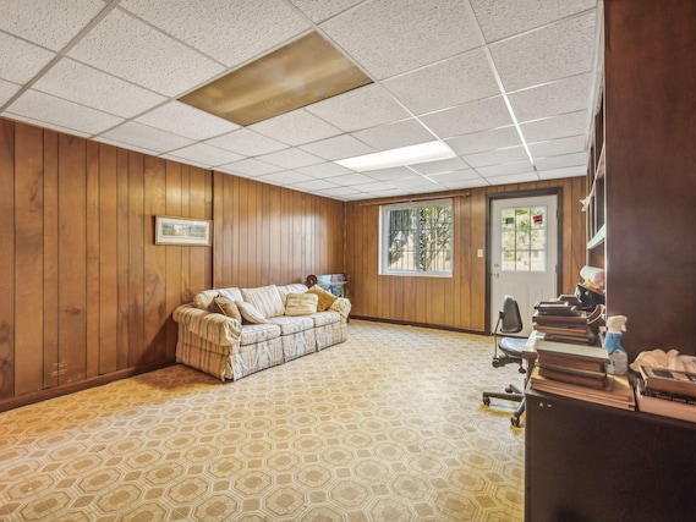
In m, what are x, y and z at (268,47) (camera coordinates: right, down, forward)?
(-0.44, -1.16, 1.84)

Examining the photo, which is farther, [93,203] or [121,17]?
[93,203]

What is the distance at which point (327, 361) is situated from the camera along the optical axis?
419 centimetres

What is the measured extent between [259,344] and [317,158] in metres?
2.19

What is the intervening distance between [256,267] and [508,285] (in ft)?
12.8

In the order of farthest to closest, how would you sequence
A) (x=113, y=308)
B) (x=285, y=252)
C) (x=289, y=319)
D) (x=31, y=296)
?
(x=285, y=252) > (x=289, y=319) > (x=113, y=308) > (x=31, y=296)

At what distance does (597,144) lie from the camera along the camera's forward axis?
225cm

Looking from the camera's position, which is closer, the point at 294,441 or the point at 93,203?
the point at 294,441

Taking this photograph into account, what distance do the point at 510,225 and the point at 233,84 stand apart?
15.4 ft

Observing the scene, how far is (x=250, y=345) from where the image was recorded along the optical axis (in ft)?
12.0

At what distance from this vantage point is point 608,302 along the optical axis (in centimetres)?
144

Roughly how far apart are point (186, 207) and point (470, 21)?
362cm

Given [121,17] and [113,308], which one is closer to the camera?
[121,17]

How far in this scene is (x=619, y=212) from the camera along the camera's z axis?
143 cm

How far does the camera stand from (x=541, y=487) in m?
1.25

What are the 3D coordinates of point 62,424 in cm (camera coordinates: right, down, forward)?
(-219, 125, 252)

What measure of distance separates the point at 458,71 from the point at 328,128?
1233 millimetres

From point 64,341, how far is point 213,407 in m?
1.62

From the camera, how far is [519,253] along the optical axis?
17.9 ft

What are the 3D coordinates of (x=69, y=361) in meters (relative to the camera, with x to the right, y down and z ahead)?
(-2.66, 0.95, 3.13)

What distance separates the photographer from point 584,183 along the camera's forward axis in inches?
196

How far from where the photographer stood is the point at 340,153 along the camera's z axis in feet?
12.2

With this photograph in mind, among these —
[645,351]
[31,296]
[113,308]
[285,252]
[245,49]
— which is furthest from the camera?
[285,252]
